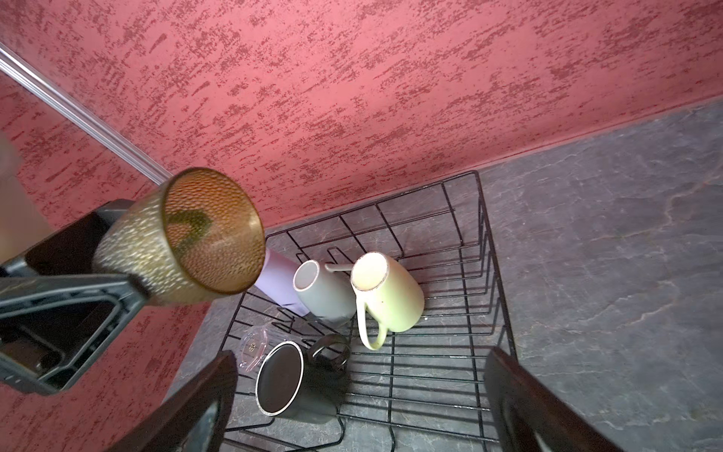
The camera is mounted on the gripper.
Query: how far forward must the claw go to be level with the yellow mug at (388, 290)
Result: About 18.9 centimetres along the axis.
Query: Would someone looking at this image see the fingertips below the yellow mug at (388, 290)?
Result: Yes.
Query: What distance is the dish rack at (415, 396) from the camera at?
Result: Around 34.4 centimetres.
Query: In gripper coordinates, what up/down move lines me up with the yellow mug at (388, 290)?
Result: Move the gripper 12.9 centimetres down.
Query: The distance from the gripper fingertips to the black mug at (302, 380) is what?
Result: Distance is 25.7 centimetres.
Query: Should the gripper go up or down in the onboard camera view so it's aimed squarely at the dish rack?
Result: Shift down, then it points at the dish rack.
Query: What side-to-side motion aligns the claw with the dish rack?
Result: 7.7 centimetres to the right, roughly.
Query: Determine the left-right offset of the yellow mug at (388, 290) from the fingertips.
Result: About 3.7 centimetres to the right, I think.
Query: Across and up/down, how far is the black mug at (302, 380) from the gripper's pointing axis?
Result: Move the gripper 6.8 centimetres to the left and 21.0 centimetres down.
